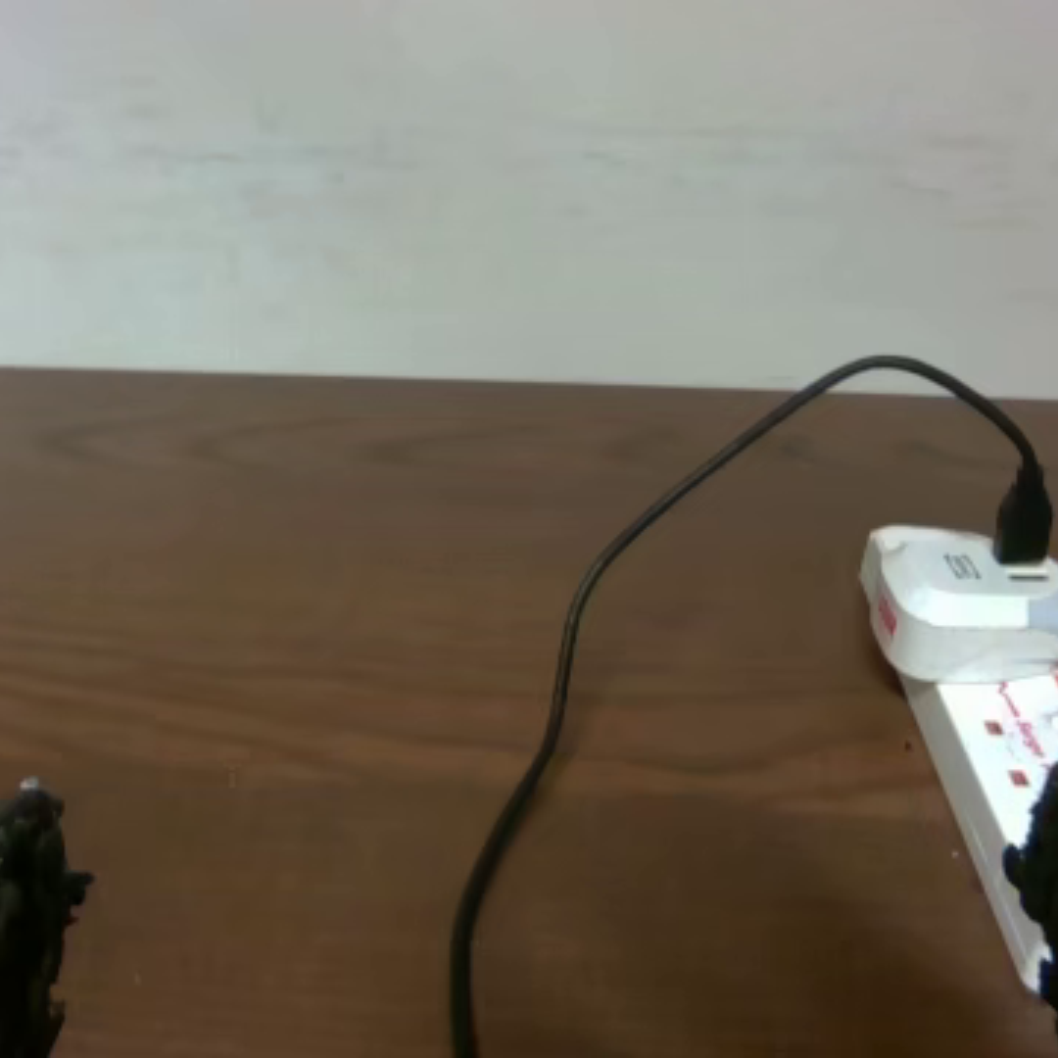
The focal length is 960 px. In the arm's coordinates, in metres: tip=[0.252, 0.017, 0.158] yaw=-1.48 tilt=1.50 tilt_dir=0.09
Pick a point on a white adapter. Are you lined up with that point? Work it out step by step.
White adapter: pixel (985, 621)
Spot straight below the gripper: below the picture
Offset right in the picture ≈ 0.150 m
Offset up in the picture ≈ 0.196 m
Picture right, in the arm's axes = (cos(yaw), sin(yaw)) = (cos(-1.48), sin(-1.48)) = (0.091, -0.996)
Picture up, in the arm's axes = (-sin(yaw), cos(yaw)) = (0.996, 0.091)
Move = offset right × picture right + offset up × picture up = 0.150 × (0.091, -0.996) + 0.196 × (0.996, 0.091) = (0.209, -0.132) m
Goal = tip + move = (0.252, 0.017) + (0.209, -0.132) = (0.461, -0.115) m
Length of the move = √(0.209² + (-0.132)²) = 0.247 m
Lined up (within 0.02 m)? 0.247 ≥ 0.02, so no
